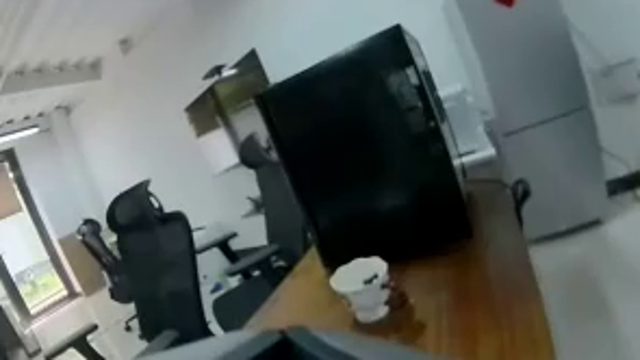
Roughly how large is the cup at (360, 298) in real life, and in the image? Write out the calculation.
True size ≈ 11.5 cm
Edge pixels: (360, 259), (360, 322)
Size in pixels = 322 - 259 = 63 px
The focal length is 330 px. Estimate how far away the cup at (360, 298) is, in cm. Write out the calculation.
Depth = focal length × true size / size in pixels = 330 × 11.5 / 63 = 60.2 cm
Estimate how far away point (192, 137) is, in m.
3.260
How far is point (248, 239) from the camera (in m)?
3.190
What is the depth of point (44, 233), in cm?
406.0
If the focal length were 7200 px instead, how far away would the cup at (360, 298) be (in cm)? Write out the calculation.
Depth = focal length × true size / size in pixels = 7200 × 11.5 / 63 = 1314.3 cm
